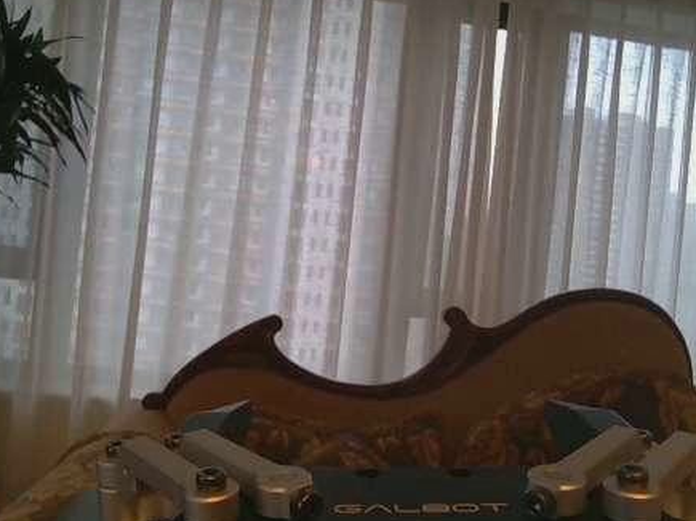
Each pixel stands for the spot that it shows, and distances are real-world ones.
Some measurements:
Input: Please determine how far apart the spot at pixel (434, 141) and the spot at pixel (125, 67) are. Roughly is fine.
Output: 1.2 m
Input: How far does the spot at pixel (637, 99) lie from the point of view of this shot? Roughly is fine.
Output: 2.6 m
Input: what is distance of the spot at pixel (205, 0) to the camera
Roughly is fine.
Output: 2.4 m
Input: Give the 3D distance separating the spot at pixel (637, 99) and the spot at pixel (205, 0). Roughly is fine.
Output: 1.8 m
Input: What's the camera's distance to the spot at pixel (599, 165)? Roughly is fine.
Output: 2.6 m
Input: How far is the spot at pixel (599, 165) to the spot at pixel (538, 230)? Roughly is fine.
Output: 0.4 m
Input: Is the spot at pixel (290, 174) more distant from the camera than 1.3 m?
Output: Yep
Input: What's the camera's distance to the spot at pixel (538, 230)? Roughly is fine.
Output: 2.6 m
